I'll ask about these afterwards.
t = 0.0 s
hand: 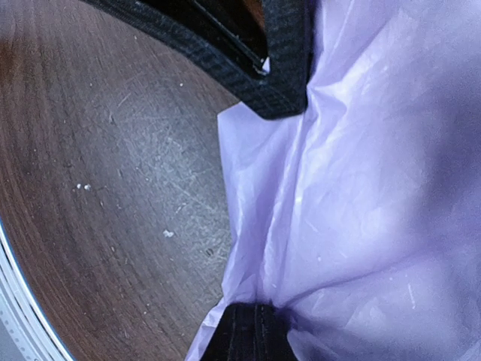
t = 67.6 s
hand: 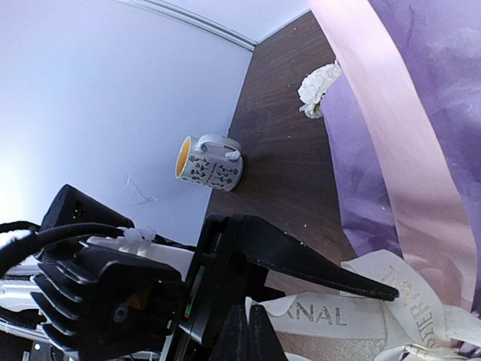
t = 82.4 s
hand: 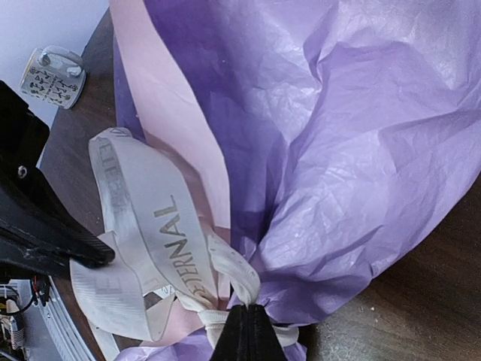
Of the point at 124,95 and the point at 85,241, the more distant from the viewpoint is the point at 124,95.
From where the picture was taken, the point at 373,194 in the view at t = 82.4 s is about 2.9 in away.
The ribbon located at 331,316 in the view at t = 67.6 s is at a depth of 4.1 in.
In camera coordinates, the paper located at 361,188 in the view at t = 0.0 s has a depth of 3.1 in.
